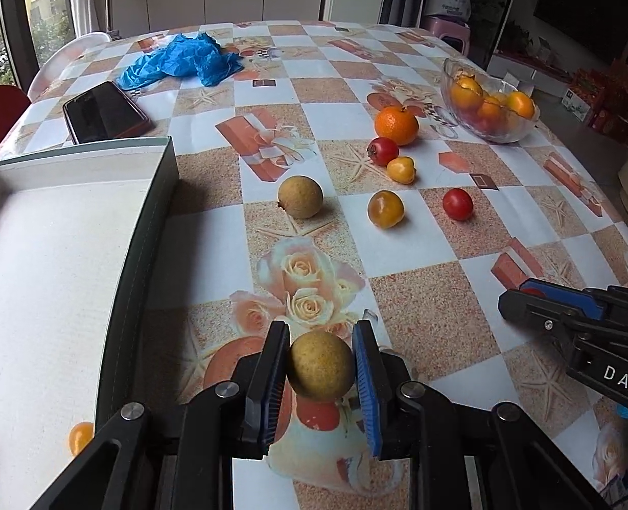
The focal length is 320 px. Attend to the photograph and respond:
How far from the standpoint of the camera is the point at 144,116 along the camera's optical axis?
244mm

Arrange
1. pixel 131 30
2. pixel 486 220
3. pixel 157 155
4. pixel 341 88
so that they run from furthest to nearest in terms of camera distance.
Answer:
pixel 131 30 → pixel 341 88 → pixel 486 220 → pixel 157 155

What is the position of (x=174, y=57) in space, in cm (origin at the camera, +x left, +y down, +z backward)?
(16.8, -23.4, -29.6)

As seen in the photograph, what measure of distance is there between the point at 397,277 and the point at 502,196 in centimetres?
14.5

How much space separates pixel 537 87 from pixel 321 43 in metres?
2.750

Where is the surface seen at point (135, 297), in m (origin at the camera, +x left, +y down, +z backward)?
(0.089, 0.021, -0.138)

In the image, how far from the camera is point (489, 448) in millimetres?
60

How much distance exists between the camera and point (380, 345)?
154 mm

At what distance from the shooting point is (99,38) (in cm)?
75.8

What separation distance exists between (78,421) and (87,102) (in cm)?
33.5

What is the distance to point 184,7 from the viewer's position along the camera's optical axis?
1068mm

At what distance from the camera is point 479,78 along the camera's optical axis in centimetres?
31.2

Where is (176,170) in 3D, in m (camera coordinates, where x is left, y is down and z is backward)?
(0.096, -0.058, -0.199)

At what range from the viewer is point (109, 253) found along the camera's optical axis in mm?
165

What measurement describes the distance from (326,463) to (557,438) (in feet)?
0.456

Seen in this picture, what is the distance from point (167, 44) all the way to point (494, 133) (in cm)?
50.2

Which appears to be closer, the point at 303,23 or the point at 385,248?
the point at 385,248

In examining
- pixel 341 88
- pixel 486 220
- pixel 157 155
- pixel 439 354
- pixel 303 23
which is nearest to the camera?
pixel 439 354

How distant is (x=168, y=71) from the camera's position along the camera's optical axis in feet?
0.984

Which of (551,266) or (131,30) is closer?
(551,266)

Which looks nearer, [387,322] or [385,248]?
[387,322]

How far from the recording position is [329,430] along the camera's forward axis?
128mm

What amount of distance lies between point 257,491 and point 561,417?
17.6cm
